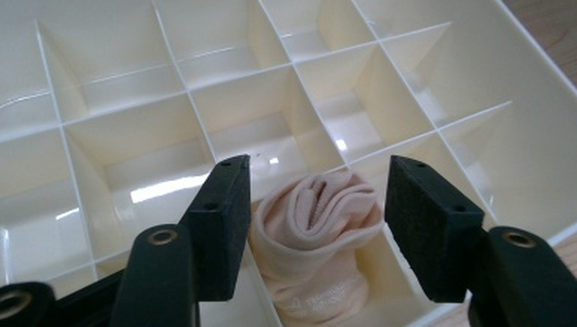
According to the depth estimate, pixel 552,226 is 14.6 centimeters from the camera.
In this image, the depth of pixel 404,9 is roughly 23.3 centimeters.
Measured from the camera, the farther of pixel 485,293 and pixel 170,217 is pixel 170,217.
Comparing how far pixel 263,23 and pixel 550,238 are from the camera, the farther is pixel 263,23.
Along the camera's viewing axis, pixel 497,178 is 21.1 centimeters out.
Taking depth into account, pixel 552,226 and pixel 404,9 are 16.9 centimeters apart.
